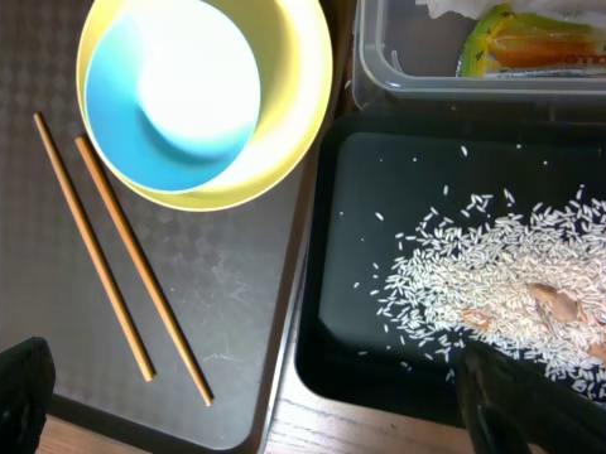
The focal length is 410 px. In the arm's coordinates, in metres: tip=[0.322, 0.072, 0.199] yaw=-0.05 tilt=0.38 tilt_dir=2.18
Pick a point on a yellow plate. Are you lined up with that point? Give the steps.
Yellow plate: at (283, 24)
Where the gripper would land: (319, 238)
Error right in the picture ≈ -0.026 m
Error up in the picture ≈ 0.144 m
Picture right, in the arm's axes = (cos(yaw), sin(yaw)) = (cos(-0.05), sin(-0.05)) = (0.999, -0.050)
Picture up, in the arm's axes = (-sin(yaw), cos(yaw)) = (0.050, 0.999)
Move = error right × picture right + error up × picture up = -0.026 × (0.999, -0.050) + 0.144 × (0.050, 0.999) = (-0.019, 0.145) m
Target = tip + move = (0.322, 0.072) + (-0.019, 0.145) = (0.303, 0.217) m
Distance to move = √((-0.019)² + 0.145²) = 0.146 m
Lined up (within 0.02 m)? 0.146 ≥ 0.02, so no
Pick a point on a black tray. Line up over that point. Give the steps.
Black tray: at (600, 157)
Where the gripper would land: (319, 238)
Error right in the picture ≈ 0.165 m
Error up in the picture ≈ 0.056 m
Picture right, in the arm's axes = (cos(yaw), sin(yaw)) = (cos(-0.05), sin(-0.05)) = (0.999, -0.050)
Picture up, in the arm's axes = (-sin(yaw), cos(yaw)) = (0.050, 0.999)
Move = error right × picture right + error up × picture up = 0.165 × (0.999, -0.050) + 0.056 × (0.050, 0.999) = (0.168, 0.048) m
Target = tip + move = (0.322, 0.072) + (0.168, 0.048) = (0.490, 0.120) m
Distance to move = √(0.168² + 0.048²) = 0.175 m
Lined up to begin with (within 0.02 m)? 0.175 ≥ 0.02, so no
